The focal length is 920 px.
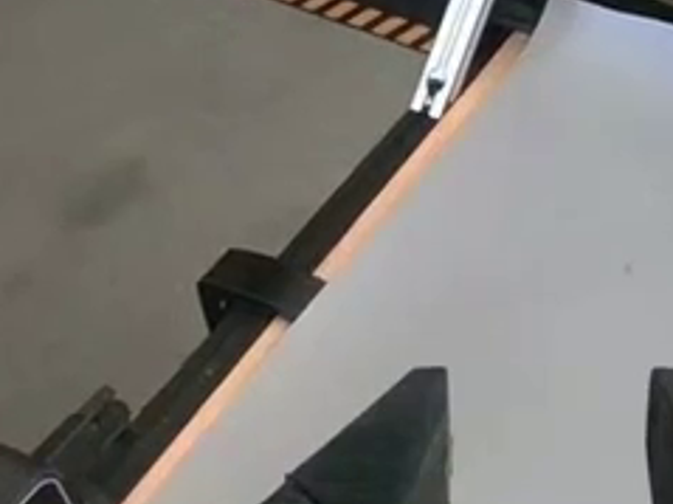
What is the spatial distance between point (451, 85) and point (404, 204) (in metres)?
0.096

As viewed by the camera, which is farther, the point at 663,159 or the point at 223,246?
the point at 223,246

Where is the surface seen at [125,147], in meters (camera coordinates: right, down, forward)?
(-0.382, -0.194, 1.757)

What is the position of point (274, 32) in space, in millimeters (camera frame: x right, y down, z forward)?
(-127, -480, 2020)

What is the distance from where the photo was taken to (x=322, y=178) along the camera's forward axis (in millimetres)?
1691

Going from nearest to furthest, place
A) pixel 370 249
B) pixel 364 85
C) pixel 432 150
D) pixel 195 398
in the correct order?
pixel 195 398 → pixel 370 249 → pixel 432 150 → pixel 364 85

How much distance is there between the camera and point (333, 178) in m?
1.685

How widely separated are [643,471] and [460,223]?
0.508 ft

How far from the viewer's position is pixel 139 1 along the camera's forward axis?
210.8cm

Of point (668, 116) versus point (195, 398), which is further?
point (668, 116)

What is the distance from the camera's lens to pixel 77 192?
167.4 cm

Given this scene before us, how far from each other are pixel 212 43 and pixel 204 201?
491 millimetres

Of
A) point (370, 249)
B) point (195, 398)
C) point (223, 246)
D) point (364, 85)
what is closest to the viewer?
point (195, 398)

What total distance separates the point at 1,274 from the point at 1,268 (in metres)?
0.013

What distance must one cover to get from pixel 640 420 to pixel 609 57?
252mm

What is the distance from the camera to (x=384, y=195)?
46.8 cm

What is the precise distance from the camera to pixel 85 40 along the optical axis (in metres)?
2.002

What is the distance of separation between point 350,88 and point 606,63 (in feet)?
4.488

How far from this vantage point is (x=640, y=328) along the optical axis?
1.320ft

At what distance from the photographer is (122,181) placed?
1.696m

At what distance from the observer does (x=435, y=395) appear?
0.095m

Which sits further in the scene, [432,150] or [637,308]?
[432,150]

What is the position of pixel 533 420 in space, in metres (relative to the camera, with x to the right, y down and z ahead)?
(0.083, 0.071, 0.372)
